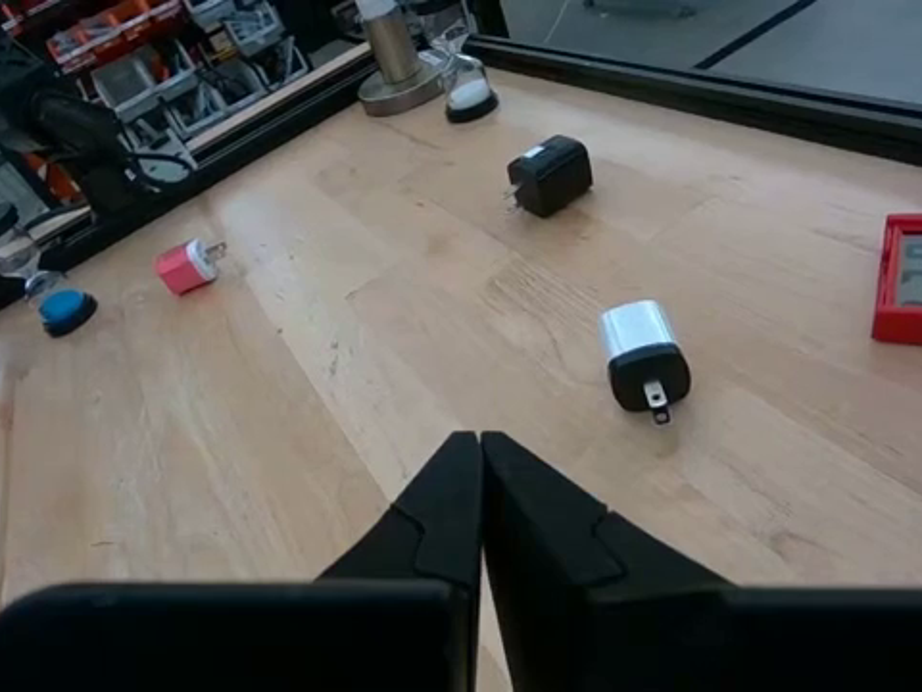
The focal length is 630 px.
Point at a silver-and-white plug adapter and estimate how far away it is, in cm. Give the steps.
Position in the image: (640, 354)
Endpoints: (618, 306), (669, 422)
Apparent size = sqrt((669 - 618)^2 + (422 - 306)^2) = 127 px
Physical size: about 5.2 cm
Distance = focal length * physical size / apparent size = 630 * 5.2 / 127 = 25.8 cm
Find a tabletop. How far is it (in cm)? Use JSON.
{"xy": [279, 443], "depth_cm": 31.9}
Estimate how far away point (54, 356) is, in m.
0.480
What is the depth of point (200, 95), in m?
2.014
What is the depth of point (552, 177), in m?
0.361
